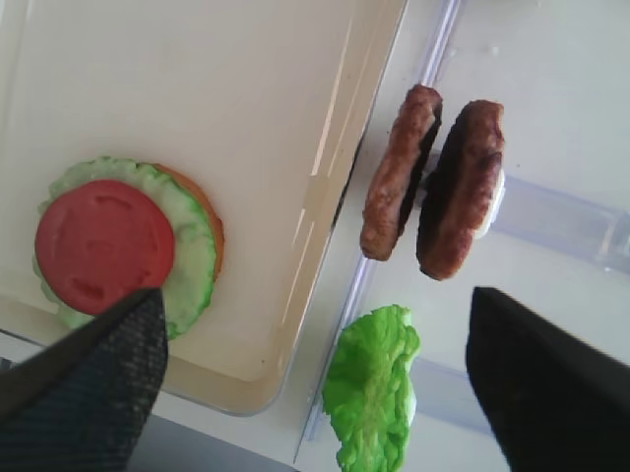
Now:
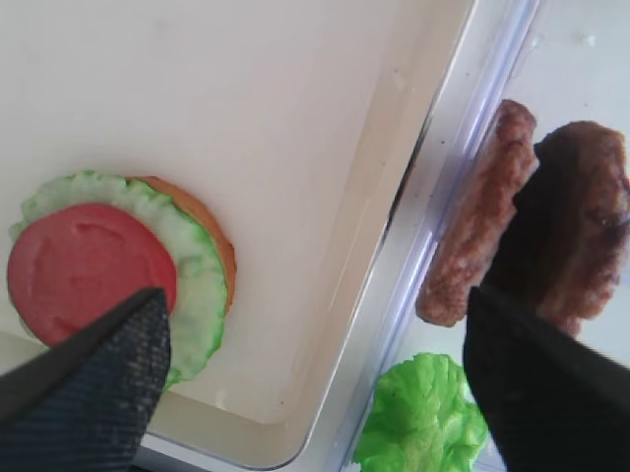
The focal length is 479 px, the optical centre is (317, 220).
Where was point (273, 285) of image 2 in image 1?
[254, 254]
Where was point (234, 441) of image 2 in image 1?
[221, 392]
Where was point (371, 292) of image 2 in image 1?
[336, 259]
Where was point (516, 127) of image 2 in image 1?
[419, 94]
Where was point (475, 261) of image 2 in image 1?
[393, 188]
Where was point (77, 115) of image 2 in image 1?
[98, 116]
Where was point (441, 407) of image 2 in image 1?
[391, 344]
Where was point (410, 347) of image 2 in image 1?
[369, 305]
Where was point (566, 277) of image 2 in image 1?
[457, 198]
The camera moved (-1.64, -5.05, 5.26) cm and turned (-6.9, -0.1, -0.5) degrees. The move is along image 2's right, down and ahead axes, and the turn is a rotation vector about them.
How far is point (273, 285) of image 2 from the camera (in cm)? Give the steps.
Match in image 1: (254, 254)
Lens distortion: small
Without the rotation = (254, 254) rotated by (6.9, 0.1, 0.5) degrees = (255, 196)
Disparity in y = 196 - 285 = -89 px
Pixels from centre = 196 - 220 = -24 px
Depth = (focal length * move down - pixels from centre * move ahead) / disparity = (479 * (-5.05) - (-24) * 5.26) / (-89) = (-2418.95 - (-126.24)) / (-89) = -2292.71 / (-89) = 25.8 cm
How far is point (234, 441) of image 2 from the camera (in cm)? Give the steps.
Match in image 1: (221, 392)
Lens distortion: small
Without the rotation = (221, 392) rotated by (6.9, 0.1, 0.5) degrees = (224, 328)
Disparity in y = 328 - 441 = -113 px
Pixels from centre = 328 - 220 = 108 px
Depth = (focal length * move down - pixels from centre * move ahead) / disparity = (479 * (-5.05) - 108 * 5.26) / (-113) = (-2418.95 - 568.08) / (-113) = -2987.03 / (-113) = 26.4 cm
